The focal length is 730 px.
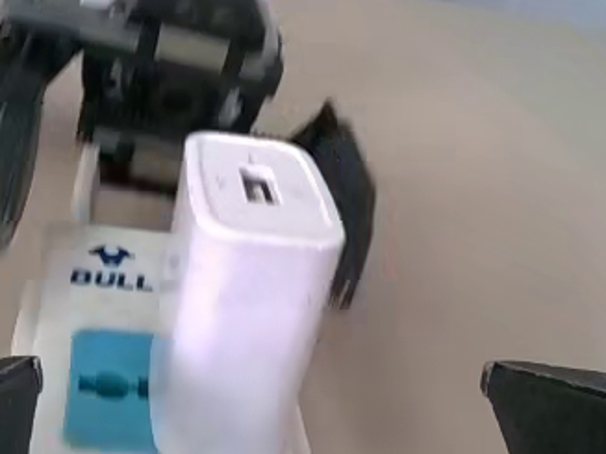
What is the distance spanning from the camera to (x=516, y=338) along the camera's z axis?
27.0cm

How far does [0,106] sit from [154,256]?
5.2cm

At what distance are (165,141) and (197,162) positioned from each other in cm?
9.1

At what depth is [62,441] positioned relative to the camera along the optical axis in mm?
124

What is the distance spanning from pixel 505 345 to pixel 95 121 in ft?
0.52

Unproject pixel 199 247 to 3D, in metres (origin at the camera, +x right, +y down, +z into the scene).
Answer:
(-0.016, 0.003, 0.113)

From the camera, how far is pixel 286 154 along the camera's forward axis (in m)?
0.14

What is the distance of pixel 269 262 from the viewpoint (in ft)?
0.37

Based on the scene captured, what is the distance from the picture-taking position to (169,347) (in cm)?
11.7

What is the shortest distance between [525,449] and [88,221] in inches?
6.99

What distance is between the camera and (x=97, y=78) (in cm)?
20.7

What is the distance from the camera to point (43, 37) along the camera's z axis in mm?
194

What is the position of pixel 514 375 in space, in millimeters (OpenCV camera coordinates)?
(28, 20, 100)

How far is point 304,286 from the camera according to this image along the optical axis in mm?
116

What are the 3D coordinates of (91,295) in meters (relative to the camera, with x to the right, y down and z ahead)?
(-0.048, 0.016, 0.163)

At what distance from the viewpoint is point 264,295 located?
0.12m
